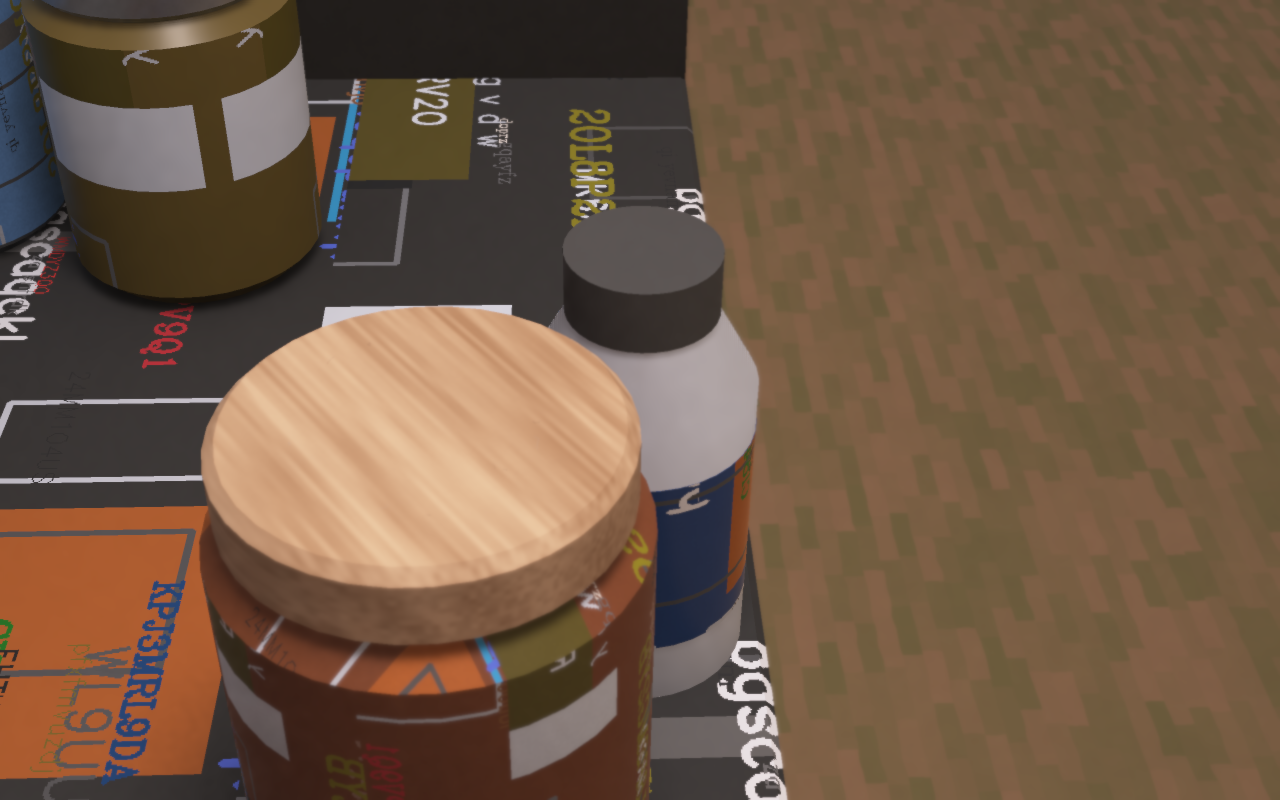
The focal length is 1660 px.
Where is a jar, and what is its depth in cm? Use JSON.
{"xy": [432, 565], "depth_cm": 22.4}
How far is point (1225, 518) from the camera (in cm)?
154.4
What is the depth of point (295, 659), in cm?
23.6
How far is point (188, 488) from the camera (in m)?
0.399
